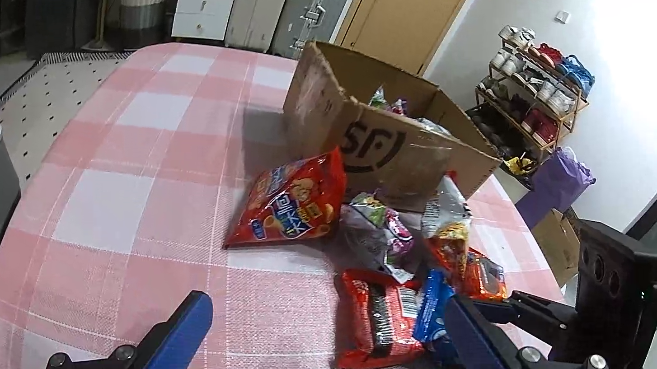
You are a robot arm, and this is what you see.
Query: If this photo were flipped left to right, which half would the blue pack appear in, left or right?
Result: Left
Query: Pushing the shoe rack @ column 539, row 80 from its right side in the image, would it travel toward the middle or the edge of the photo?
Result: The middle
